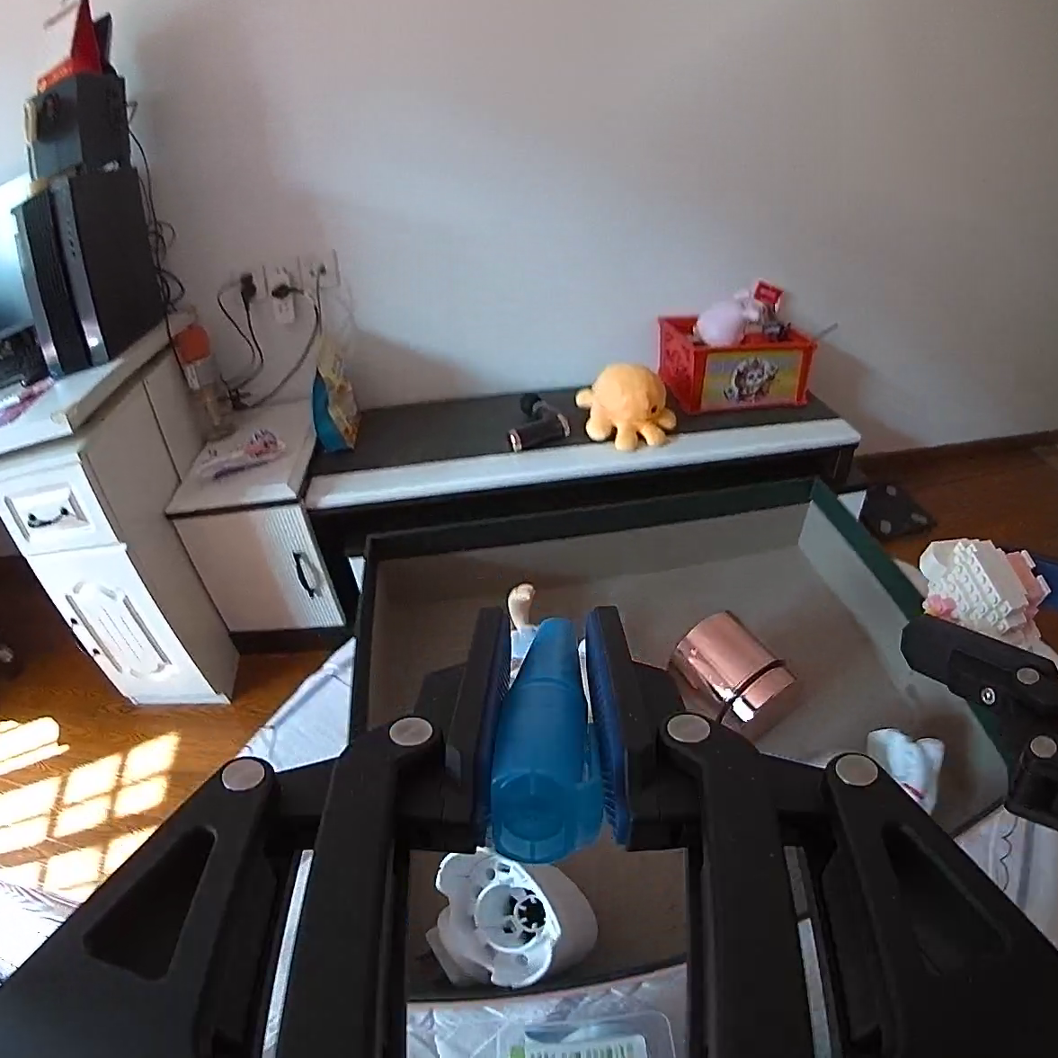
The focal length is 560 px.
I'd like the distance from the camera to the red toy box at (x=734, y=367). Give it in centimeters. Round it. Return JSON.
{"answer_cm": 115}

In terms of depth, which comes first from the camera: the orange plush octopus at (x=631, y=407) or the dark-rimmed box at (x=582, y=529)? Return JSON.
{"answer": "dark-rimmed box"}

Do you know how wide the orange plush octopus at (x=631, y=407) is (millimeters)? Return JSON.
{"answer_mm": 172}

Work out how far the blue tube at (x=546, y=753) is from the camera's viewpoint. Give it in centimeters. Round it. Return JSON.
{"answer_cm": 7}

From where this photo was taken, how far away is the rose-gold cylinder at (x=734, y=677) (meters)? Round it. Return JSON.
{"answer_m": 0.22}

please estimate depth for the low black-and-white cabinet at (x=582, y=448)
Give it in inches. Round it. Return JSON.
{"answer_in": 43}

